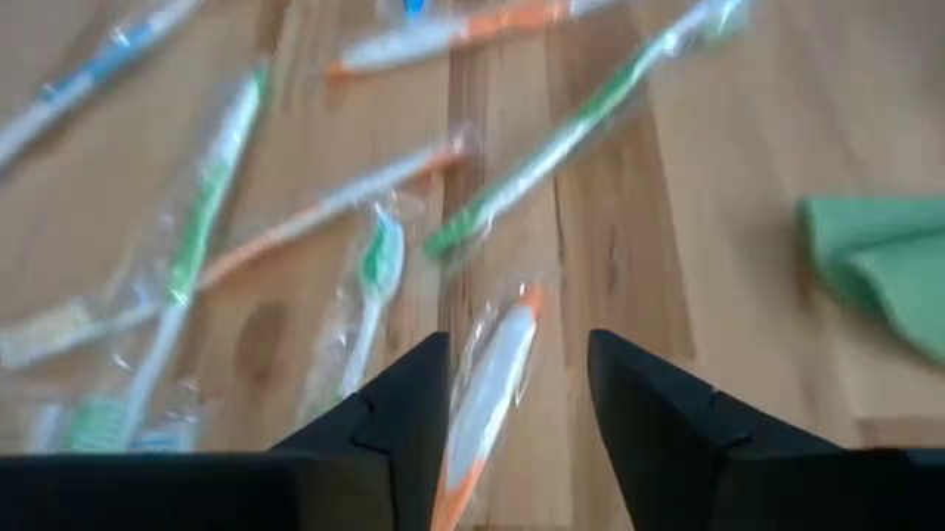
the toothbrush near <470, 219> lateral side ... Left
the green cloth near <874, 235> relative to gripper ... 11.9 centimeters to the right, 1.0 centimeters up and 5.4 centimeters forward
gripper-frame up/down to the toothbrush near <470, 219> ... 0.9 centimeters up
